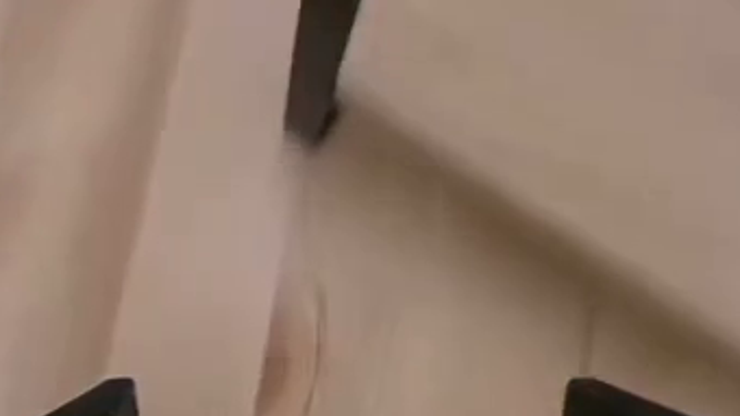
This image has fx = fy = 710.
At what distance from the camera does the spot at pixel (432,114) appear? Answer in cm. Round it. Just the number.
17
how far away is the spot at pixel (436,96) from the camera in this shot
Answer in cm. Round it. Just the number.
17
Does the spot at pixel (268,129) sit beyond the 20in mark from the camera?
no
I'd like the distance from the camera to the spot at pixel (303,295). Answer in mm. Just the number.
200
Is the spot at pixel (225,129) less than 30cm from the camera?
yes
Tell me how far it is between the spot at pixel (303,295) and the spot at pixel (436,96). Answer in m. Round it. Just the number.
0.07
